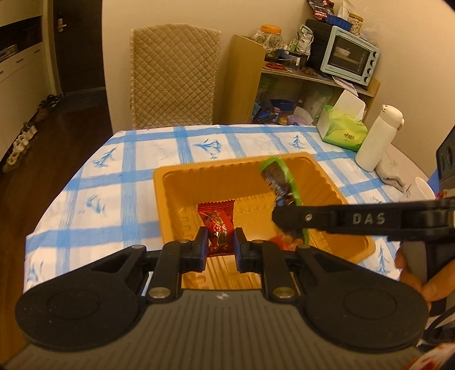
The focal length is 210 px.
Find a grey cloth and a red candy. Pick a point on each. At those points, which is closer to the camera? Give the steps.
Grey cloth: at (386, 168), depth: about 45.9 cm
Red candy: at (215, 215), depth: about 16.0 cm
Depths: 16.0 < 45.9
Answer: red candy
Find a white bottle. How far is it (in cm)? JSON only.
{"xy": [383, 131], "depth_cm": 40.4}
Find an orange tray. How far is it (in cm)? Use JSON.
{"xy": [182, 186], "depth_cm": 30.9}
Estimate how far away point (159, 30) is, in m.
0.759
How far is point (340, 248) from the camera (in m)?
0.286
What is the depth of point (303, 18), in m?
0.963
